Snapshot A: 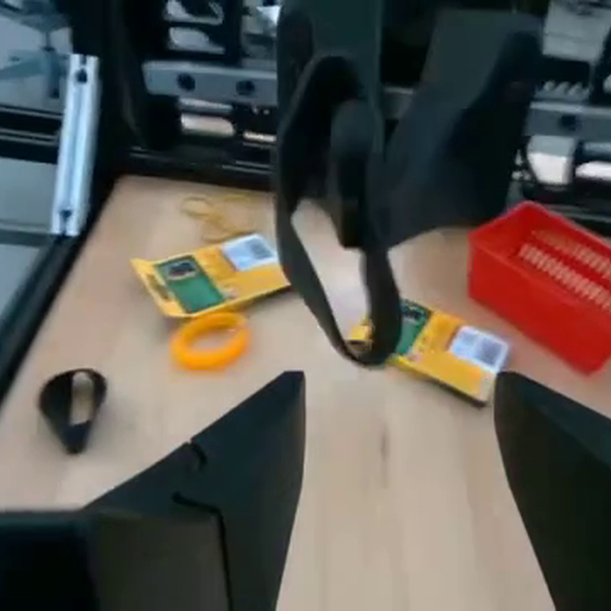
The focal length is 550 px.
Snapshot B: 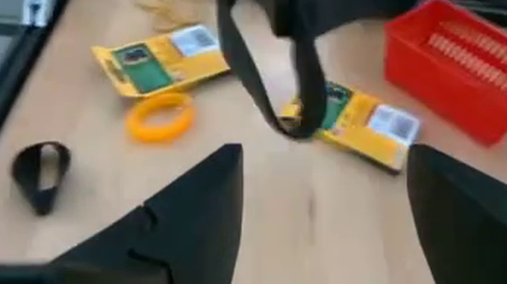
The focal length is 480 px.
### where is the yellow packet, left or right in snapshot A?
Right.

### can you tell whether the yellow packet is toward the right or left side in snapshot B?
Right.

